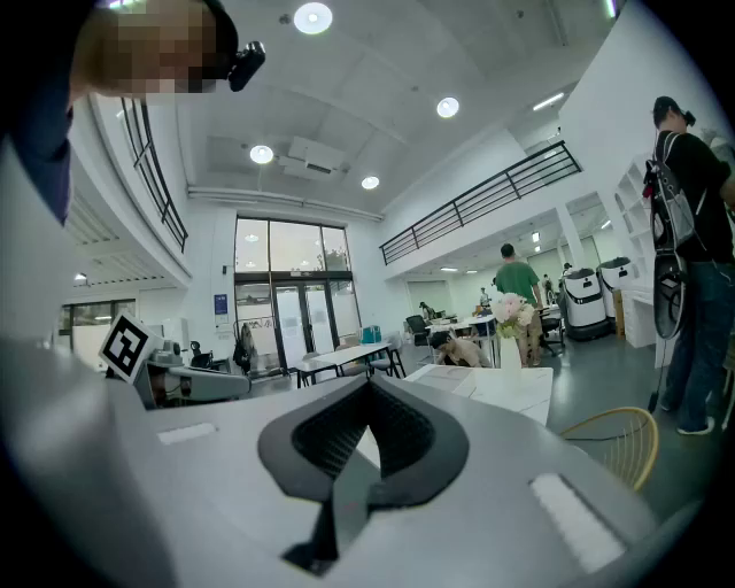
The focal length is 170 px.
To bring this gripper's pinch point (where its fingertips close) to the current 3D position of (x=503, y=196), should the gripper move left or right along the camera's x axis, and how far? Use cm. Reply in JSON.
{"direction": "right", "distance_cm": 277.2}

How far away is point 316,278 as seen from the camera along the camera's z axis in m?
4.919

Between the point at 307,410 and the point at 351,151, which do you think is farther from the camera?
the point at 351,151

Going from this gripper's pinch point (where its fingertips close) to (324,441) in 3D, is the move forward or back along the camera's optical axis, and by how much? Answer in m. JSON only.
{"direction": "back", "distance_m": 0.041}

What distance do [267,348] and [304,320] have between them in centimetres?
120.0

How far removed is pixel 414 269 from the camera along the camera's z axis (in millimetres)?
5237

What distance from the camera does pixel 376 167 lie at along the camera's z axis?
4333mm

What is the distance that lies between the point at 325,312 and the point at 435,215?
13.464 feet

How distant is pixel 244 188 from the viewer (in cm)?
349.0

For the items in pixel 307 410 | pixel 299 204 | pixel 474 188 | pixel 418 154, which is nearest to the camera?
pixel 307 410

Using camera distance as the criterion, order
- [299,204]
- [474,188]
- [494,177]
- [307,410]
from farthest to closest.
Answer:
1. [299,204]
2. [474,188]
3. [494,177]
4. [307,410]

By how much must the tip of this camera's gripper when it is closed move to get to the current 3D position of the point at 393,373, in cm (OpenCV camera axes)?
(29.9, 104.3, 204.4)

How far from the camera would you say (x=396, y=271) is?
559.0 centimetres

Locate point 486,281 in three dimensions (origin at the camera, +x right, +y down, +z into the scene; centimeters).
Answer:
(387.3, -29.8, 521.7)

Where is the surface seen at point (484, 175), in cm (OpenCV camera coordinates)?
(258.7, -265.5, 312.8)

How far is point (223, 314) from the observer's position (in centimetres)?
312.0

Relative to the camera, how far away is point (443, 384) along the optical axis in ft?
1.855

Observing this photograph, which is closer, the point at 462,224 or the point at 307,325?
the point at 462,224

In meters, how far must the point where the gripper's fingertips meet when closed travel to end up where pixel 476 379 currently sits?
0.811

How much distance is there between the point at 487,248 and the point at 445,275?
252.0cm

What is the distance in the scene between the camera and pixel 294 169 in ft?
12.005

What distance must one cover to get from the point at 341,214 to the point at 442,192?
320.7cm

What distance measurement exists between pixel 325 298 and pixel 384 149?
4.395 metres

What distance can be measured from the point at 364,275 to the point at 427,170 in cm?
372.5

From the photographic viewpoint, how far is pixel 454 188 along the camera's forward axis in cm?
379.9

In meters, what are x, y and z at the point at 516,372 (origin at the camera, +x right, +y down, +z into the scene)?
(0.500, 0.283, 0.462)

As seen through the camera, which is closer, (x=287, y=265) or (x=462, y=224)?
(x=462, y=224)
